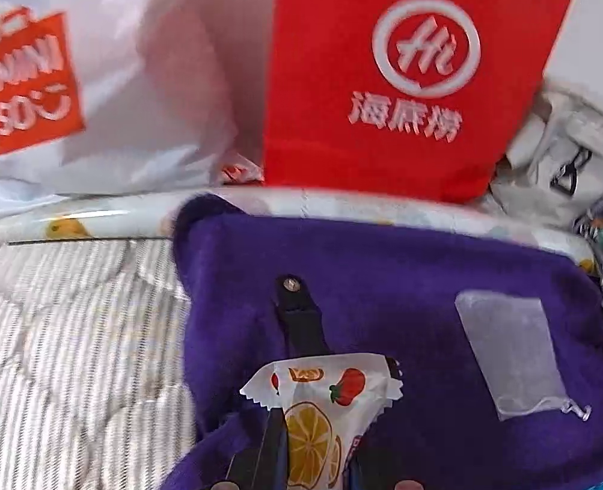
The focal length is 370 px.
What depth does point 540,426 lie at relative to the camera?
19.8cm

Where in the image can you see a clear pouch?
(511,353)

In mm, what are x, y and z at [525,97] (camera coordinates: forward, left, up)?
(269, -192, 144)

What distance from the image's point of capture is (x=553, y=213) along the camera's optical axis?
34.5 cm

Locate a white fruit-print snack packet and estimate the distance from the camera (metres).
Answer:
(320, 419), 0.093 metres

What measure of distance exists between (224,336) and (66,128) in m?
0.176

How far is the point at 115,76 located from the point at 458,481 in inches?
12.59

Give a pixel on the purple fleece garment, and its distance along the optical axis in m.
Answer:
(397, 317), 0.250 m

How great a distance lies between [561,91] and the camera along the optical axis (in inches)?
11.11

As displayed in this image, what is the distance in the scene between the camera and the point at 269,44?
0.298 metres

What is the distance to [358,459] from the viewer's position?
78 mm

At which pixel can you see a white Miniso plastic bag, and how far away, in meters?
[79, 59], 0.176 meters

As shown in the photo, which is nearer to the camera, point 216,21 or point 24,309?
point 24,309

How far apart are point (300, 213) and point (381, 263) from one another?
0.070 m

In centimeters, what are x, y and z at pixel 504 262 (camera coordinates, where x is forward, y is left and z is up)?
(28.3, -17.3, -0.8)

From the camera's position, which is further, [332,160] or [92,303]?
[332,160]

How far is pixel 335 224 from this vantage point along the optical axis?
26.5 centimetres

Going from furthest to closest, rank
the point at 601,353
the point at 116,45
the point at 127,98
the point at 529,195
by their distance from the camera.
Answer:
the point at 529,195, the point at 601,353, the point at 127,98, the point at 116,45

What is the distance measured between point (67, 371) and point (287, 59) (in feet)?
0.869

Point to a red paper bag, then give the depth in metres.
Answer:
[409,65], 0.255 metres

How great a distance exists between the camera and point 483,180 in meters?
0.339

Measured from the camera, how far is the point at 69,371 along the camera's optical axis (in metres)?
0.195
